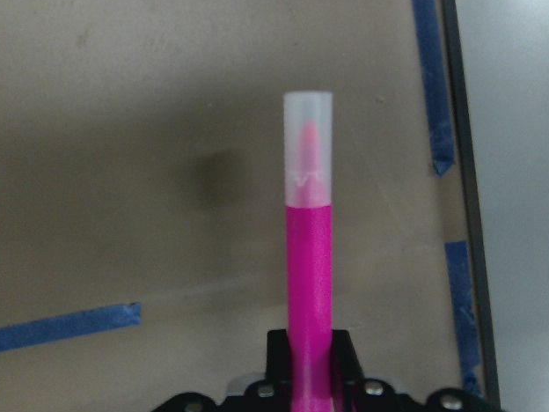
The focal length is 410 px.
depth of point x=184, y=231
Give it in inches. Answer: 6 inches
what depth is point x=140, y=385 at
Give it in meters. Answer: 0.17 meters
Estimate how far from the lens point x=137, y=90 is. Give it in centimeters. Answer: 15 centimeters
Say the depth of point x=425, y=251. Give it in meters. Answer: 0.17 meters
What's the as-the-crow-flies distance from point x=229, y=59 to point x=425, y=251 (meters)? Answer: 0.11 meters
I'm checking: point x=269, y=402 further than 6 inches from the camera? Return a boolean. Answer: False
